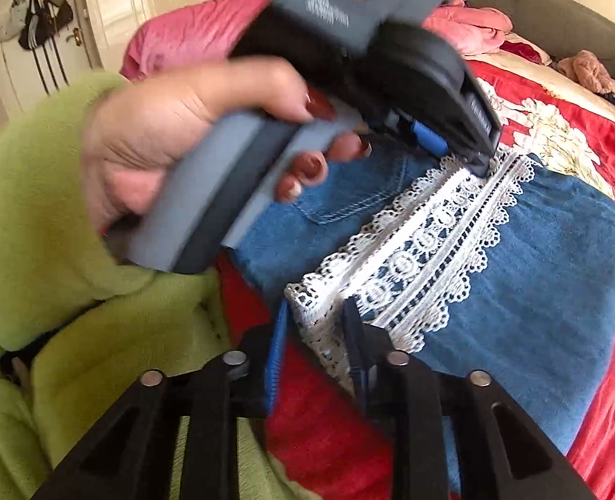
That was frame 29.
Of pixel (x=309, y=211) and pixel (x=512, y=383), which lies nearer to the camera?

Pixel (x=512, y=383).

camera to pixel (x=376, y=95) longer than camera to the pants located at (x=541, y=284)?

No.

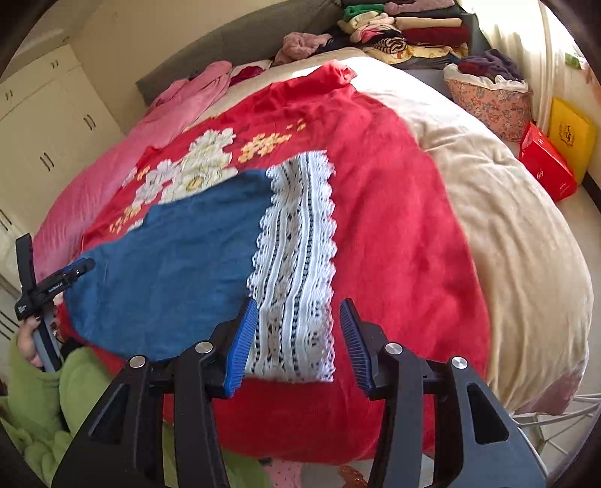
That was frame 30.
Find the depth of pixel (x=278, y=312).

5.7 inches.

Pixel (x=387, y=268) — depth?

5.8 inches.

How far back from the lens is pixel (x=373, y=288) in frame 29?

5.2 inches.

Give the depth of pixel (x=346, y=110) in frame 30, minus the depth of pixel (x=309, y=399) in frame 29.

6.6 inches.

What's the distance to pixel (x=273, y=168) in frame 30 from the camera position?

9.0 inches.

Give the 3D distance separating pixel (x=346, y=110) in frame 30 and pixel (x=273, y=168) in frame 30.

6.6 inches.

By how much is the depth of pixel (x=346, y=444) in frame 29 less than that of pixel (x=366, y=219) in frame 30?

2.4 inches.

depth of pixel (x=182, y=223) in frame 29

4.1 inches.

